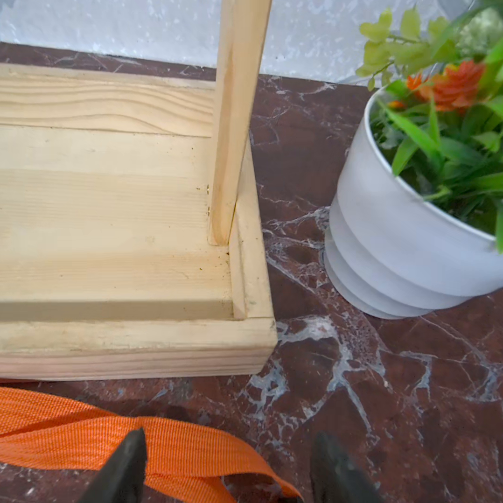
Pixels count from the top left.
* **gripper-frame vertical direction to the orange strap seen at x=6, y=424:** Down.
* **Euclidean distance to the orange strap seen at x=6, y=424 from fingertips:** 14 cm.
